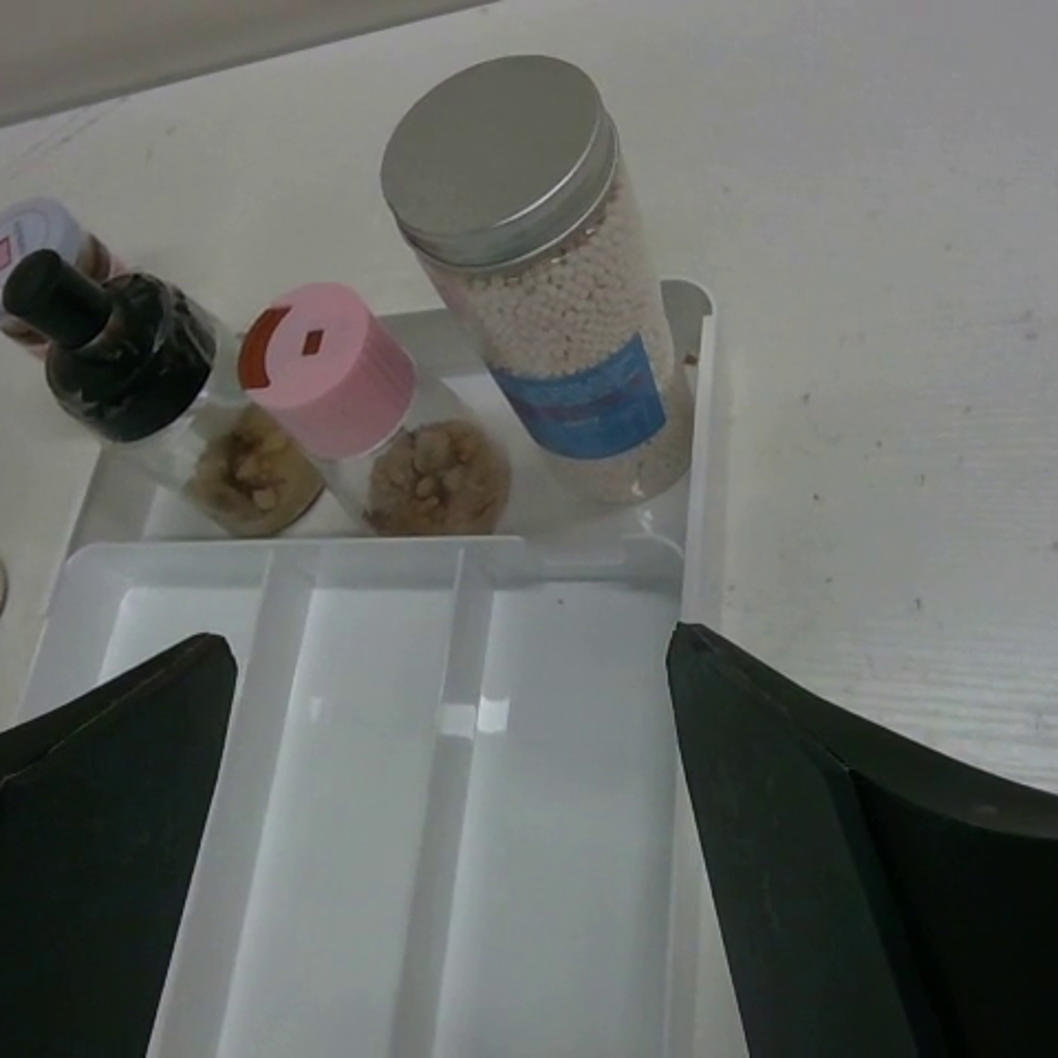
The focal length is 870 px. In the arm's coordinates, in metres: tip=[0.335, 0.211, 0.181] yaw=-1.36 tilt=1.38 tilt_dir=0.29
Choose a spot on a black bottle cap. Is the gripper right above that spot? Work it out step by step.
Black bottle cap: pixel (49, 296)
Spot straight below the gripper: (645, 811)
Offset right in the picture: about -0.141 m
Offset up in the picture: about 0.142 m
Picture right, in the arm's axes = (cos(yaw), sin(yaw)) = (cos(-1.36), sin(-1.36)) = (0.209, -0.978)
Picture up, in the arm's axes = (-sin(yaw), cos(yaw)) = (0.978, 0.209)
Move = offset right * picture right + offset up * picture up = -0.141 * (0.209, -0.978) + 0.142 * (0.978, 0.209) = (0.109, 0.168) m
Target = tip + move = (0.335, 0.211) + (0.109, 0.168) = (0.444, 0.379) m
Length of the move = sqrt(0.109^2 + 0.168^2) = 0.200 m
Lined up (within 0.02 m)? 0.200 >= 0.02, so no
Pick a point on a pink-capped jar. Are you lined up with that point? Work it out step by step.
Pink-capped jar: pixel (397, 446)
Spot straight below the gripper: (645, 811)
Offset right in the picture: about -0.056 m
Offset up in the picture: about 0.108 m
Picture right, in the arm's axes = (cos(yaw), sin(yaw)) = (cos(-1.36), sin(-1.36)) = (0.209, -0.978)
Picture up, in the arm's axes = (-sin(yaw), cos(yaw)) = (0.978, 0.209)
Move = offset right * picture right + offset up * picture up = -0.056 * (0.209, -0.978) + 0.108 * (0.978, 0.209) = (0.094, 0.077) m
Target = tip + move = (0.335, 0.211) + (0.094, 0.077) = (0.429, 0.288) m
Length of the move = sqrt(0.094^2 + 0.077^2) = 0.122 m
Lined up (within 0.02 m)? 0.122 >= 0.02, so no
